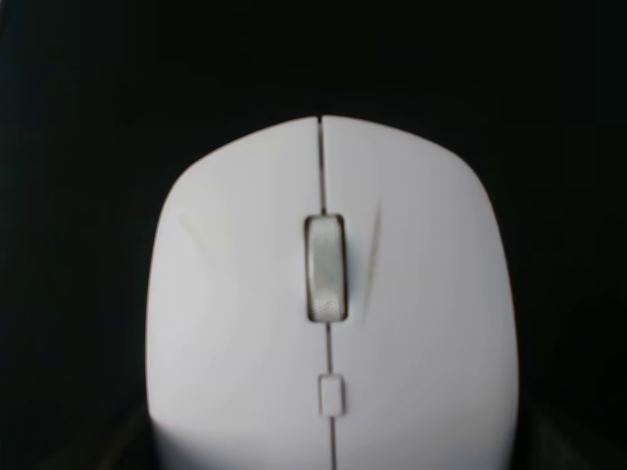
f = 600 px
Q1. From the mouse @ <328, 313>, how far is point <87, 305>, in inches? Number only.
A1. 5.0

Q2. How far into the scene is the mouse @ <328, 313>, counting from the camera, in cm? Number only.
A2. 10.0

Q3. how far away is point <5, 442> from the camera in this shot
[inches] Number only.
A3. 8.0

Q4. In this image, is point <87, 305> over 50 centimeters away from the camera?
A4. No

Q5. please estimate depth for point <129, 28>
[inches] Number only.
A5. 7.8

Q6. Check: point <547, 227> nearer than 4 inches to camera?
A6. No

